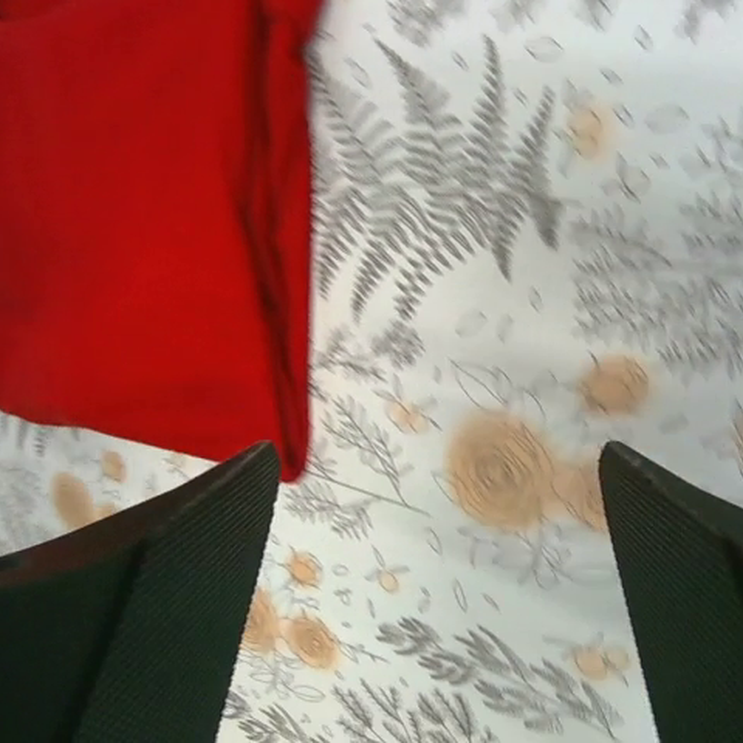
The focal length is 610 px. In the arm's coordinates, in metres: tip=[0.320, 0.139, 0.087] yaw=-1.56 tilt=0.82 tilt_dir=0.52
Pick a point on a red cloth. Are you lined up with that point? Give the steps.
Red cloth: at (130, 132)
Spot straight below the gripper: (539, 398)
Error right in the picture ≈ -0.179 m
Error up in the picture ≈ 0.104 m
Picture right, in the arm's axes = (cos(yaw), sin(yaw)) = (cos(-1.56), sin(-1.56)) = (0.011, -1.000)
Picture up, in the arm's axes = (-sin(yaw), cos(yaw)) = (1.000, 0.011)
Move = error right × picture right + error up × picture up = -0.179 × (0.011, -1.000) + 0.104 × (1.000, 0.011) = (0.102, 0.180) m
New position = tip + move = (0.320, 0.139) + (0.102, 0.180) = (0.422, 0.319) m
Length of the move = √(0.102² + 0.180²) = 0.207 m
Lined up (within 0.02 m)? 0.207 ≥ 0.02, so no
